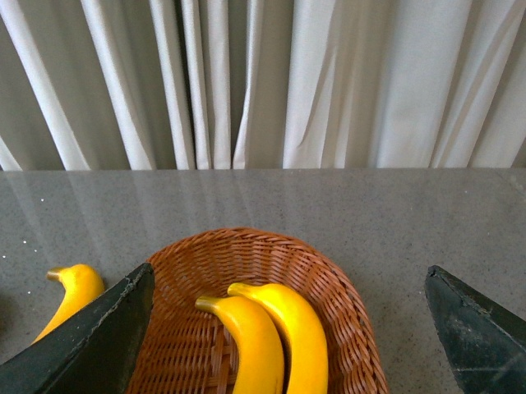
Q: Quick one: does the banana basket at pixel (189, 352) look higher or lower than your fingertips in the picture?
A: lower
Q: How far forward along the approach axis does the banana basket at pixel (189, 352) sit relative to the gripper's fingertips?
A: 0.125 m
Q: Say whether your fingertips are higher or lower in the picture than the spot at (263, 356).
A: higher
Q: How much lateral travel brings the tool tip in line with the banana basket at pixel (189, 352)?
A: 0.080 m to the left
